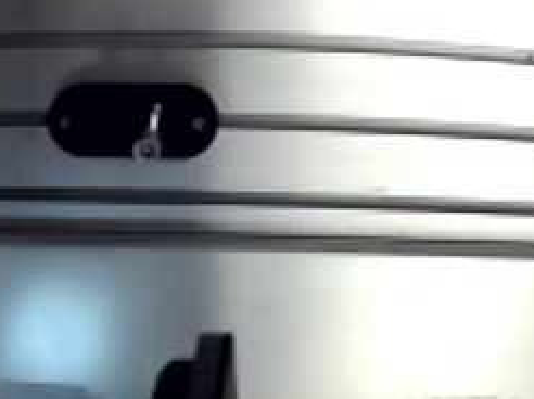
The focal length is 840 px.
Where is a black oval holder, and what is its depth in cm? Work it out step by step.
Location: (131, 120)
Endpoints: (44, 121), (220, 121)
Size in pixels = 220 - 44 = 176 px
True size ≈ 10.9 cm
Distance from the camera = focal length · true size / size in pixels = 840 · 10.9 / 176 = 52.0 cm
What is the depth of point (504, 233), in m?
0.541
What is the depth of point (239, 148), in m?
0.513
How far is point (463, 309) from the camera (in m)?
0.550
